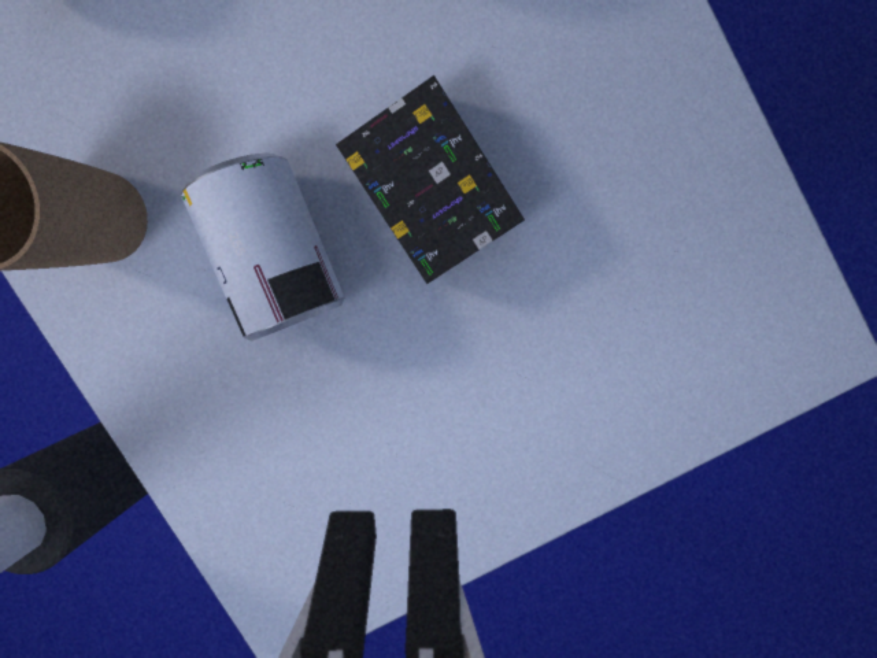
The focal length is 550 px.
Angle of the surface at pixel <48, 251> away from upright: 1°
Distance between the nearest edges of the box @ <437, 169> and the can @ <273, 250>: 1.4 inches
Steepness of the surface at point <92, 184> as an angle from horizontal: 88°
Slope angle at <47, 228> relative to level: 90°
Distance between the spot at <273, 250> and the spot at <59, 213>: 4.8 inches
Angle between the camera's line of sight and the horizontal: 82°
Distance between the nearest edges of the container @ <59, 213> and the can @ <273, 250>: 1.9 inches
